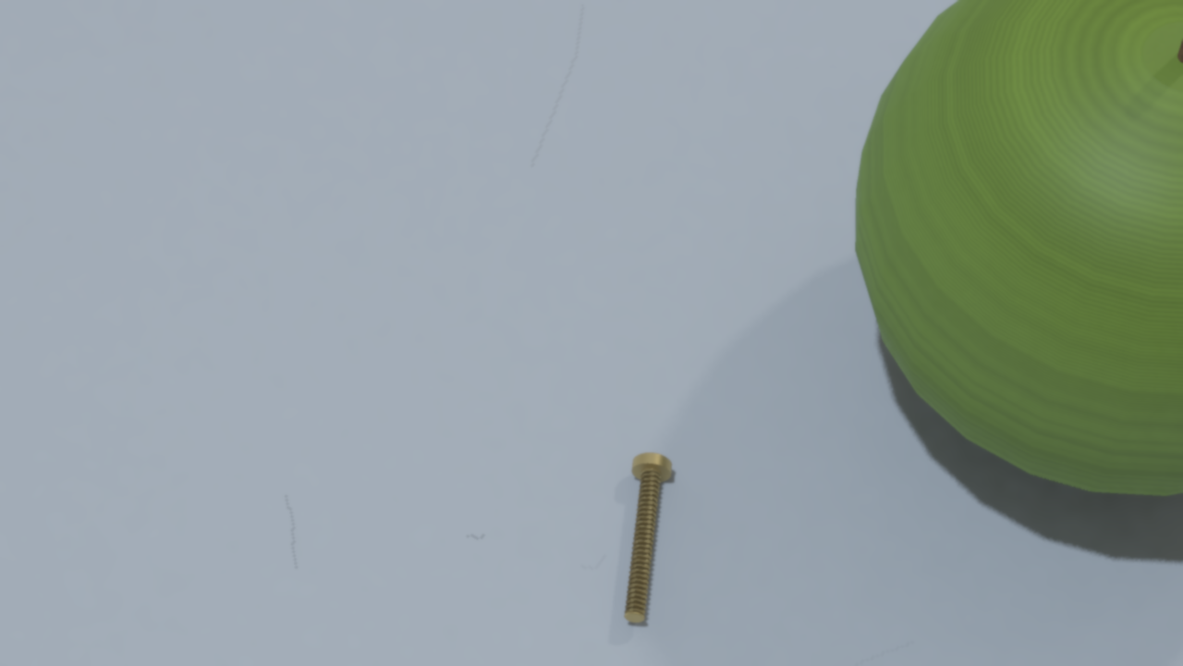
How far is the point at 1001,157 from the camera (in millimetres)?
327

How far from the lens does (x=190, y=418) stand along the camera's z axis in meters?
0.380

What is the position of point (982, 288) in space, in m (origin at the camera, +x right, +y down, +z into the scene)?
(0.050, -0.006, 0.329)

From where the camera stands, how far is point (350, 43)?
0.416m

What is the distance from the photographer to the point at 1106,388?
1.073ft

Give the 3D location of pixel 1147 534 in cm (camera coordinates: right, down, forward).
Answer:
(7.9, 2.9, 37.0)

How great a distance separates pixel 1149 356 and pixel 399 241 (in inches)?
4.87

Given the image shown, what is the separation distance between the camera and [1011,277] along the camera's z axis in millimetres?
326

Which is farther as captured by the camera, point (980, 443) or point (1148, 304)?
point (980, 443)

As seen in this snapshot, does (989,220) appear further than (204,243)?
No

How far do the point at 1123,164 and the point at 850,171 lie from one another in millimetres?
86

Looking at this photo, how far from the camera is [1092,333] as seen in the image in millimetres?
324

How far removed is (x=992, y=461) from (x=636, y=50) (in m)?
0.090

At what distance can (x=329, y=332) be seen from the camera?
15.26 inches

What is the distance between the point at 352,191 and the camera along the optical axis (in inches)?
15.78

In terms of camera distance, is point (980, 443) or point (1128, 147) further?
point (980, 443)

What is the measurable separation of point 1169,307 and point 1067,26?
0.127 ft
